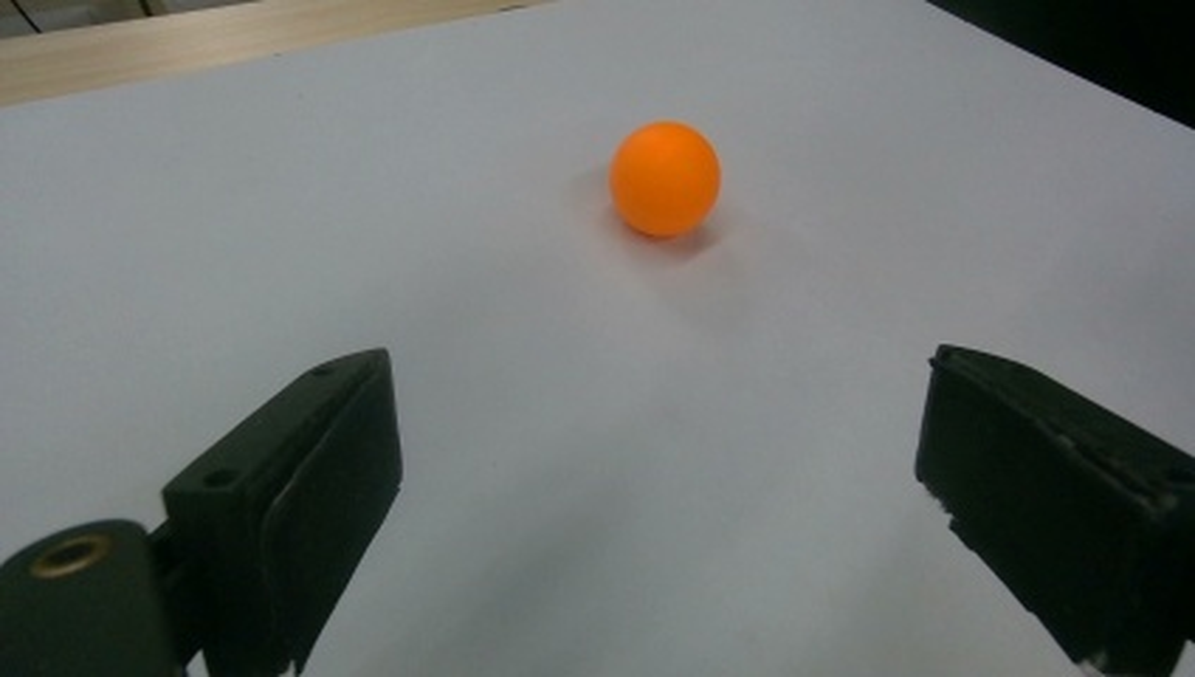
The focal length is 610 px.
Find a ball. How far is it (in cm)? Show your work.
Pixel: (666, 179)
Endpoints: (665, 122), (665, 238)
Size in the image = 238 - 122 = 116 px
True size: about 3.9 cm
Distance = focal length * true size / size in the image = 610 * 3.9 / 116 = 20.5 cm
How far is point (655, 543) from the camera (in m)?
0.16
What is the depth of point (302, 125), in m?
0.24
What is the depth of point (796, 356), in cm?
20.2
